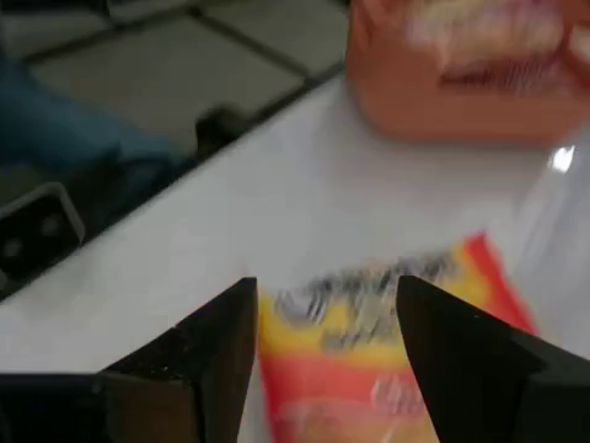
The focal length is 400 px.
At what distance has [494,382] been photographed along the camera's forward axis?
0.212 ft

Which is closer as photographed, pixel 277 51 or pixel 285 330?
pixel 285 330

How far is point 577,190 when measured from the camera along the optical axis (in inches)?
11.67

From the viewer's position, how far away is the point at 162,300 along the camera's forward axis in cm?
19.7

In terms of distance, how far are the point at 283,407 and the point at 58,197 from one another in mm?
143

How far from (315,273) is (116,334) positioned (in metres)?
0.104

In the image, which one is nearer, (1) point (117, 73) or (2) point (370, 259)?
(2) point (370, 259)

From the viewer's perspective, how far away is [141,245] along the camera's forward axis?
216 millimetres

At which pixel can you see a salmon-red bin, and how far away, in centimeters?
(483, 60), 26.7 centimeters

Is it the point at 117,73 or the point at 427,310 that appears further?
the point at 117,73

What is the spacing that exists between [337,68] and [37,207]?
280 millimetres

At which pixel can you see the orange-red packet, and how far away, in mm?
(379, 339), 163 mm

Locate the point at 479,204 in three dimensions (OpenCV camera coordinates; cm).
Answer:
(12.6, -1.1, 27.3)

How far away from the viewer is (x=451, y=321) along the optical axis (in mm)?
78

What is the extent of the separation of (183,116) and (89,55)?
1.940 ft

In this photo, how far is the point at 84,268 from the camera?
203 millimetres

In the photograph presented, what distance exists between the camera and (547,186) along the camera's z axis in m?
0.295

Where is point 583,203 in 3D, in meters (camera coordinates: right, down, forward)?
(0.208, -0.013, 0.288)

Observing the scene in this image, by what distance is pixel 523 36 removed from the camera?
10.62 inches
